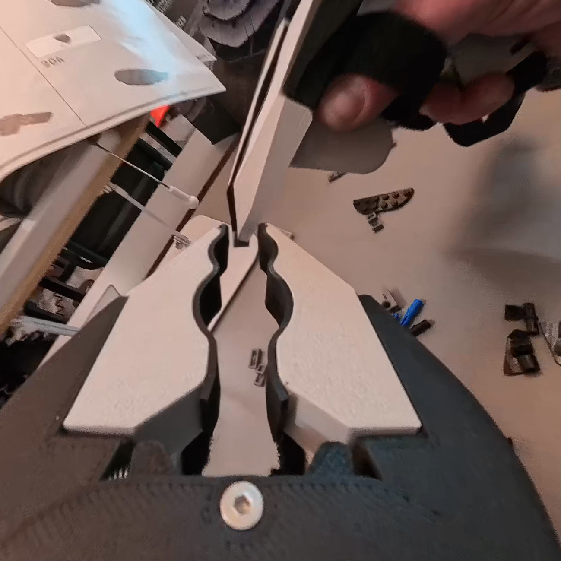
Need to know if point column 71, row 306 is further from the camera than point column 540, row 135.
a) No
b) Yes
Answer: b)
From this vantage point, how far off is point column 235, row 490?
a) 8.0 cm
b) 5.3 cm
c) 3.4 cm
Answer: b)
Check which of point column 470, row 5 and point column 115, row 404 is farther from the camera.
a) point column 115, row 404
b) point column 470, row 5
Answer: b)
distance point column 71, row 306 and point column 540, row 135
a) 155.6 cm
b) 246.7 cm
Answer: b)
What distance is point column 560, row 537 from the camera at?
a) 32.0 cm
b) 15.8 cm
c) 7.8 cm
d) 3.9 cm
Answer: b)
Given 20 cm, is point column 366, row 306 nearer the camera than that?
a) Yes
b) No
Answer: a)
